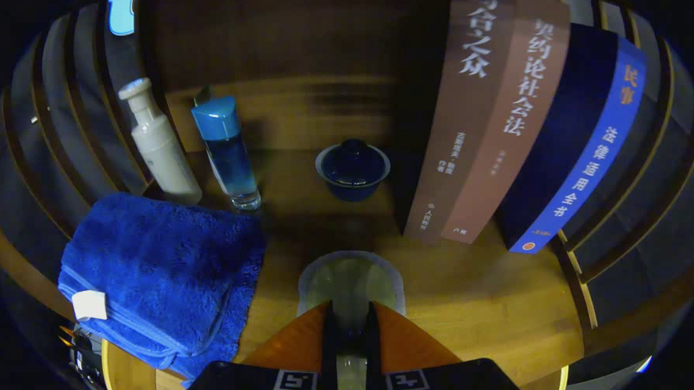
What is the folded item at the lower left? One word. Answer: Towel
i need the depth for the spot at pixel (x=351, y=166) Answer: 25.0 centimetres
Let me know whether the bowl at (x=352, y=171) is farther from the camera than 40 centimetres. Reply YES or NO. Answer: NO
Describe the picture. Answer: A gripper with orange fingers reaches over a wooden surface holding a folded cloth, two bottles, a small lidded dish and some thick books.
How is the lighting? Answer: The lighting is dim and uneven, with dark areas around the edges and at the back.
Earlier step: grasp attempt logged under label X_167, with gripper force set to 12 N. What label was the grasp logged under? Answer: X_167
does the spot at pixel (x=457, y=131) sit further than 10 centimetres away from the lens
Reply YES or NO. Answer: YES
